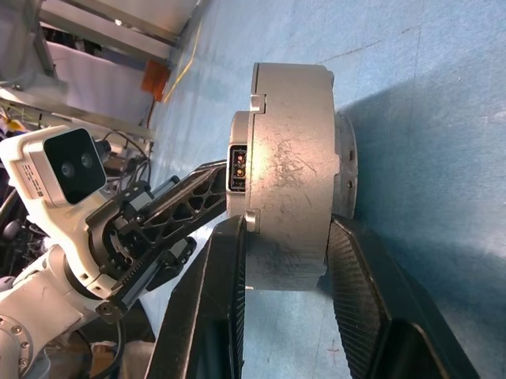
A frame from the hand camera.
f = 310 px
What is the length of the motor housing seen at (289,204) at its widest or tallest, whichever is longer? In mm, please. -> 78
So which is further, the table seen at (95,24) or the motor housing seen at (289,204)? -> table
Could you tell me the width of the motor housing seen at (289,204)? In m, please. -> 0.044
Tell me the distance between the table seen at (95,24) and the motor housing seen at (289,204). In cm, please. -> 104.2
